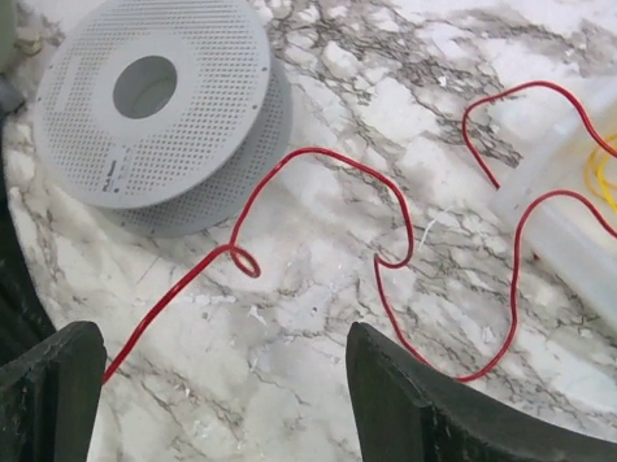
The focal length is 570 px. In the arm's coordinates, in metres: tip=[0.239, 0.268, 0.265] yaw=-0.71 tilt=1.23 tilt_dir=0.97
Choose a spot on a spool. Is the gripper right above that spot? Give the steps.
Spool: at (148, 168)
Going straight down, the gripper lands at: (356, 410)
Offset right in the image: about -0.125 m
Offset up in the image: about 0.167 m
Image right, in the arm's axes = (cos(yaw), sin(yaw)) = (cos(-0.71), sin(-0.71)) = (0.758, -0.652)
Image up, in the arm's axes = (-sin(yaw), cos(yaw)) = (0.652, 0.758)
Move = offset right * image right + offset up * image up = -0.125 * (0.758, -0.652) + 0.167 * (0.652, 0.758) = (0.014, 0.208) m
Goal = tip + move = (0.239, 0.268) + (0.014, 0.208) = (0.253, 0.476) m
Length of the move = sqrt(0.014^2 + 0.208^2) = 0.208 m
Lined up (within 0.02 m)? 0.208 >= 0.02, so no
